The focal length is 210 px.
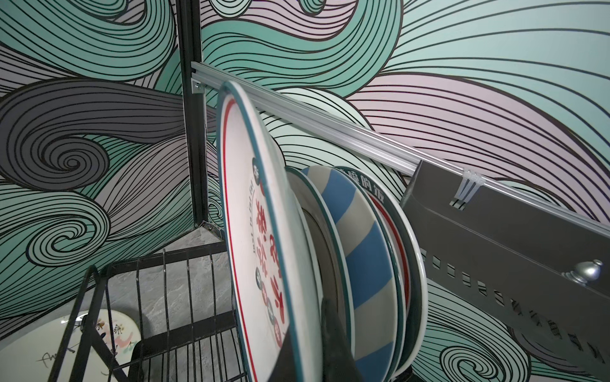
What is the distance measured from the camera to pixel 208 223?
654mm

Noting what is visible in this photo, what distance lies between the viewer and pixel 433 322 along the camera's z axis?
0.400 meters

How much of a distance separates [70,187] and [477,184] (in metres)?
0.643

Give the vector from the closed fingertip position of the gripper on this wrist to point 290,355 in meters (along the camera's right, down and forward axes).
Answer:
(-0.005, -0.008, -0.036)

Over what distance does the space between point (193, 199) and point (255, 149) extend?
633mm

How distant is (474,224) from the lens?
275 millimetres

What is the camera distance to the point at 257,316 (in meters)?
0.175

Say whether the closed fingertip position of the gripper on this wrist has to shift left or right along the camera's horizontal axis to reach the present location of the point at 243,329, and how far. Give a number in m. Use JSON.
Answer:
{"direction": "left", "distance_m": 0.062}

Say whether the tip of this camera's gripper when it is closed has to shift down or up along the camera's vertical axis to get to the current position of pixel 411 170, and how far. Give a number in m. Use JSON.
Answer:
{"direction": "up", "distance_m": 0.072}

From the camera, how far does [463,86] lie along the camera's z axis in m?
0.264

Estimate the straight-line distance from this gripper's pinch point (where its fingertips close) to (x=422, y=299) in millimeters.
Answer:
98

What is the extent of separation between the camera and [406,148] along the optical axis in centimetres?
29.8

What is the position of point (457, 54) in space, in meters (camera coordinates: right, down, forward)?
(0.173, -0.149, 0.257)

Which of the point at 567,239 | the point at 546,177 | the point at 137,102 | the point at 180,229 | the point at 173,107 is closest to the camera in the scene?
the point at 567,239

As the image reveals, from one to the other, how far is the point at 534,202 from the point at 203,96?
597 mm

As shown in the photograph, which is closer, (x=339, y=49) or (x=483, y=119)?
(x=483, y=119)

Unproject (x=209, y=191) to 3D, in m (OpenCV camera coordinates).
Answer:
(-0.300, 0.010, 0.614)

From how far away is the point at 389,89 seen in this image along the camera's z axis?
305mm

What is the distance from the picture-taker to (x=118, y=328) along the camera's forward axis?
0.373m

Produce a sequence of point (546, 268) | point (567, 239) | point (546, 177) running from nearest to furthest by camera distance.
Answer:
point (546, 268)
point (567, 239)
point (546, 177)

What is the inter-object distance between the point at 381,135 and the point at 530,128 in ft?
0.541

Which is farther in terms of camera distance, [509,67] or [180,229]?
[180,229]

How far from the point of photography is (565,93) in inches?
8.83

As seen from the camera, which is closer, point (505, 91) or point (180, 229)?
point (505, 91)

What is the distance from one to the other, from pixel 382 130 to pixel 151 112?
46.0cm

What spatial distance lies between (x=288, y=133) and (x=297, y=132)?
2.2 centimetres

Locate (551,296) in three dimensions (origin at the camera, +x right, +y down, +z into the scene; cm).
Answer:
(17.4, 7.4, 15.6)
